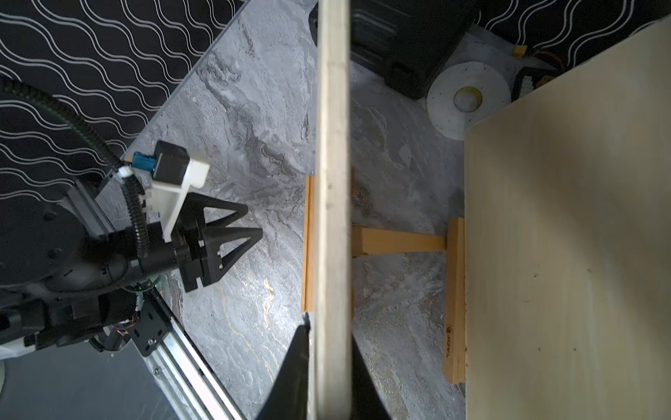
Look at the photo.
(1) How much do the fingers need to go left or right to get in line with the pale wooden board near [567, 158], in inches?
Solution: 8.4 to the right
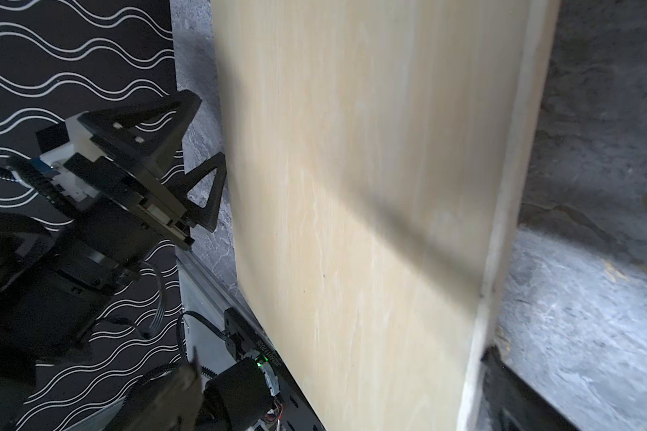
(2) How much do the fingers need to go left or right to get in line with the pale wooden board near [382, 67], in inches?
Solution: 0.6 to the right
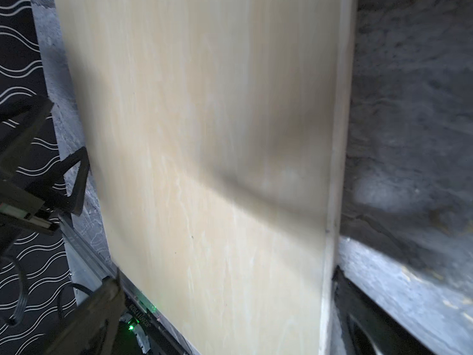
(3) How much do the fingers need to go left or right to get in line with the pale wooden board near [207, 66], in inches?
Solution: 0.5 to the left
